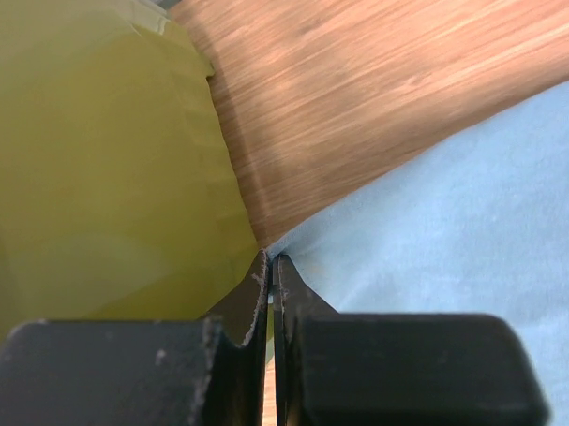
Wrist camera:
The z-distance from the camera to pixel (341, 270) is 212 millimeters.
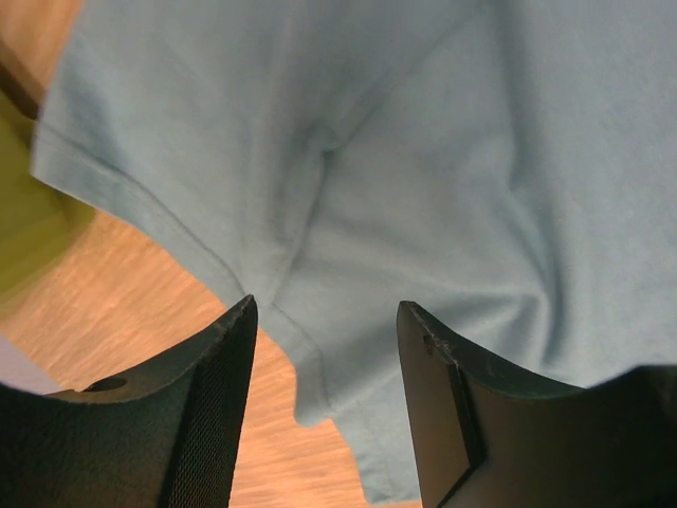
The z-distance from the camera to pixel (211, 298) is 252 millimeters.
